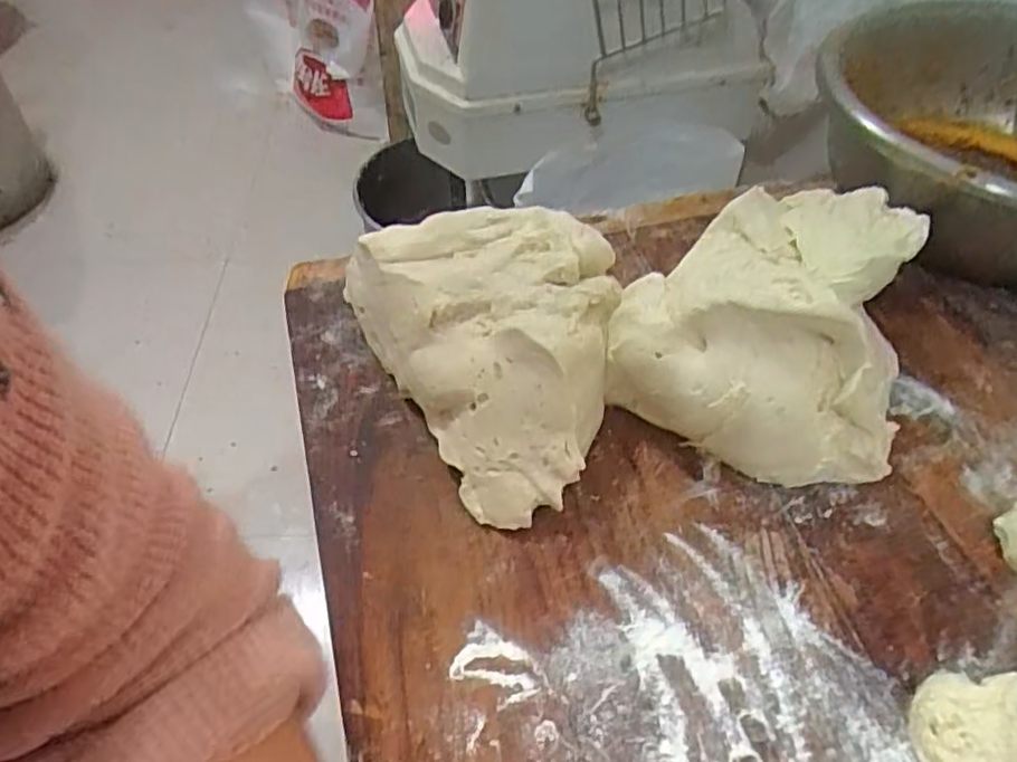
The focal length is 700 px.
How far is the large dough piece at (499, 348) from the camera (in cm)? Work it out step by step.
Edge pixels: (482, 208), (484, 525)
Actual span ≈ 22.2 cm
Span in the image = √((484 - 482)² + (525 - 208)²) = 317 px
Distance = focal length × actual span / span in the image = 700 × 22.2 / 317 = 49.0 cm
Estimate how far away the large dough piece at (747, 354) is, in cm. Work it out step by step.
Edge pixels: (607, 356), (898, 358)
Actual span ≈ 20.3 cm
Span in the image = √((898 - 607)² + (358 - 356)²) = 291 px
Distance = focal length × actual span / span in the image = 700 × 20.3 / 291 = 48.8 cm
